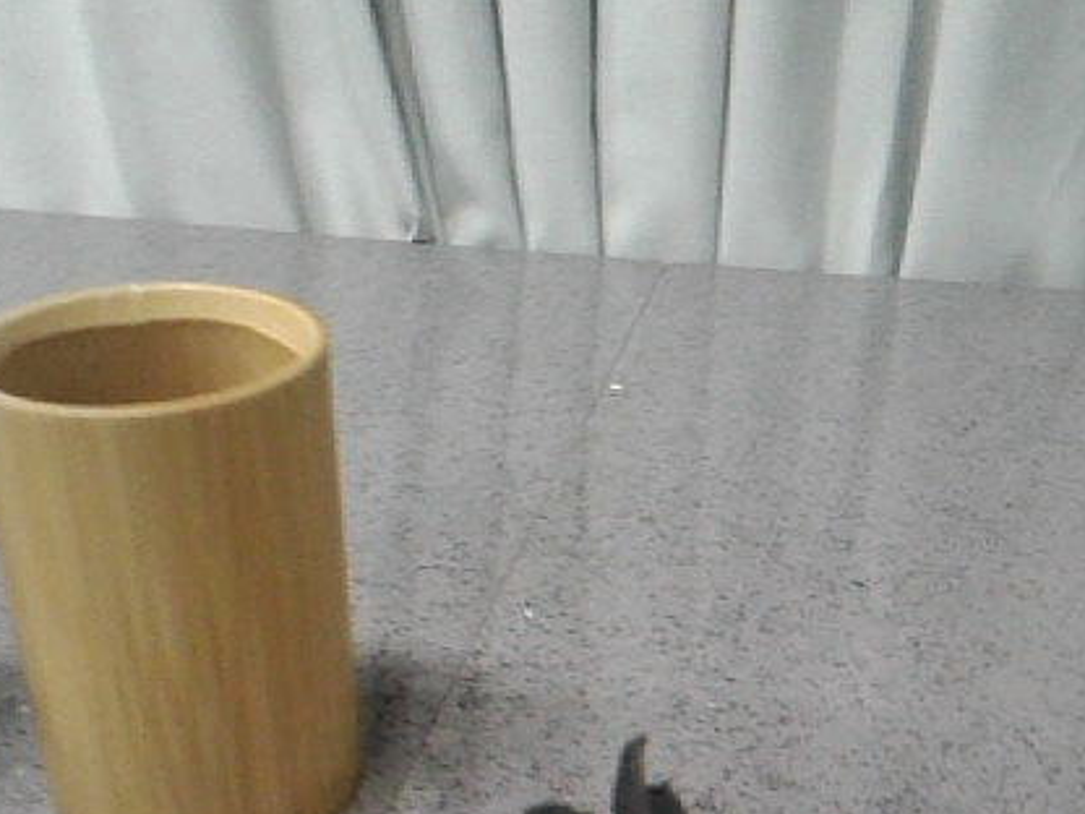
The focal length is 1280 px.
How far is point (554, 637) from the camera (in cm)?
42.1
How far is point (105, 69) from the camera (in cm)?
79.5
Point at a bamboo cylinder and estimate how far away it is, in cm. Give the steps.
Location: (152, 421)
Opposite edges: (13, 615), (343, 538)
Size in pixels = sqrt((343 - 13)^2 + (615 - 538)^2) = 339 px
Actual size: about 7.6 cm
Depth = focal length * actual size / size in pixels = 1280 * 7.6 / 339 = 28.7 cm
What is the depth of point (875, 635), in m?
0.424
